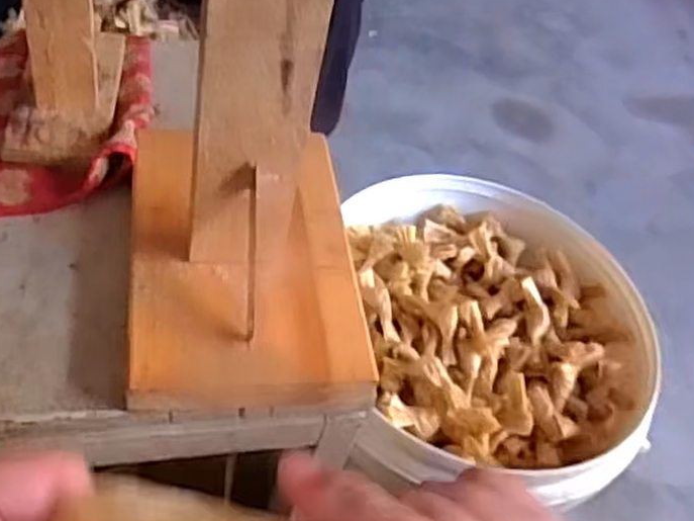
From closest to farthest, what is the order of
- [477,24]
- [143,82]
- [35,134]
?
1. [35,134]
2. [143,82]
3. [477,24]

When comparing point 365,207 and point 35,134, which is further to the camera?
point 365,207

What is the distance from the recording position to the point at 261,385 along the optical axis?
438 mm

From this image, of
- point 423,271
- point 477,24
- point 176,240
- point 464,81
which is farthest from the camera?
point 477,24

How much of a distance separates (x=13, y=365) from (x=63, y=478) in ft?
0.741

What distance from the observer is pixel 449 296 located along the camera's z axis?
2.394 feet

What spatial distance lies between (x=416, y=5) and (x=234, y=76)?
1477mm

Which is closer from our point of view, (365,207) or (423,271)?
(423,271)

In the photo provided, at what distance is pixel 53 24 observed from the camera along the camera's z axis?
1.621 feet

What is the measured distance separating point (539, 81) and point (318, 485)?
4.504 feet

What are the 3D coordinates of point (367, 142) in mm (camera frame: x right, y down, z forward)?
(34, -213, 1404)

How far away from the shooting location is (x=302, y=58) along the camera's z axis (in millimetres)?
371

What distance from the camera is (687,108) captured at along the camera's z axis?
5.337 ft

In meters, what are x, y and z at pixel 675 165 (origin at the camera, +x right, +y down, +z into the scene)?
(0.574, -0.172, 1.455)

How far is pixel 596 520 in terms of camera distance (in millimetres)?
1023

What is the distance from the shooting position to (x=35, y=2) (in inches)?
18.84

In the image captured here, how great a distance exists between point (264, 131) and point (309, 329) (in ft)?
0.413

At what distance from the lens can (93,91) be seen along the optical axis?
54.4 cm

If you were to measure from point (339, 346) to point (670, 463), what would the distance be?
2.473ft

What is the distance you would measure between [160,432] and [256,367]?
0.075 m

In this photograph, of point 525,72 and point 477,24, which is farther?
point 477,24

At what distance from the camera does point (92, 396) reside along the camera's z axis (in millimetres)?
435

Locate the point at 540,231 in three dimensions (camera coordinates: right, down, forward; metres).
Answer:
(0.183, -0.030, 0.777)
